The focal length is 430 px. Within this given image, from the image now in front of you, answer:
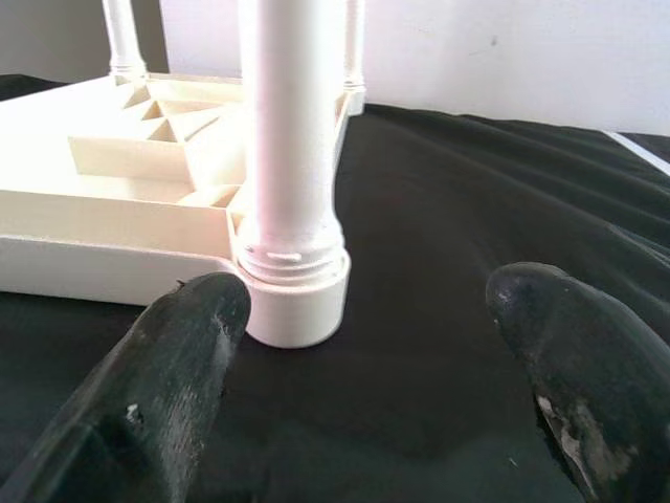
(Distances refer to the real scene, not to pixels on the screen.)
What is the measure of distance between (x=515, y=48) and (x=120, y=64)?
0.535 m

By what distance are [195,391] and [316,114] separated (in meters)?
0.114

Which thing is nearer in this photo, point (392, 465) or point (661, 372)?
point (661, 372)

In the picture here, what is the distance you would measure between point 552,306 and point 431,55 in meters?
0.605

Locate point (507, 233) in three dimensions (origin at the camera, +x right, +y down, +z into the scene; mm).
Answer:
(131, -6, 319)

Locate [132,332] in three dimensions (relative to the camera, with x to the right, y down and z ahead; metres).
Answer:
(-0.033, 0.015, 0.069)

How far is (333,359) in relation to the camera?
18.7 cm

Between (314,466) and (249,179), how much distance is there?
0.108m

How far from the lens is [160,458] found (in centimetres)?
6.1

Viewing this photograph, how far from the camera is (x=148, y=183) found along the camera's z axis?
331mm

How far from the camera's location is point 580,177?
1.458 feet

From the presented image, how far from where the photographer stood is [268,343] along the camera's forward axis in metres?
0.184

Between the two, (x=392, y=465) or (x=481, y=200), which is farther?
(x=481, y=200)

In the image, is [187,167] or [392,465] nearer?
[392,465]

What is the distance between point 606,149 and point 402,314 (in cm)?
47.7

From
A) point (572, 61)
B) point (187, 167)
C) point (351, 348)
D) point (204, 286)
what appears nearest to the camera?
point (204, 286)

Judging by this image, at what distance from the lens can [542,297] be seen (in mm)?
83

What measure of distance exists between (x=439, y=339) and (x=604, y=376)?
0.141 meters

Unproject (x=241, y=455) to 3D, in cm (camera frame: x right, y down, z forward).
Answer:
(-3.2, 7.3, 14.4)

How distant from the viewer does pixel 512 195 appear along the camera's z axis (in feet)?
1.262

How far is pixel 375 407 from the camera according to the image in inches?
6.55

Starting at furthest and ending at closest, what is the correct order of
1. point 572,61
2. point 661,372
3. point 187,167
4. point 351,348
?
point 572,61
point 187,167
point 351,348
point 661,372

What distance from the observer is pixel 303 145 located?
15.9cm
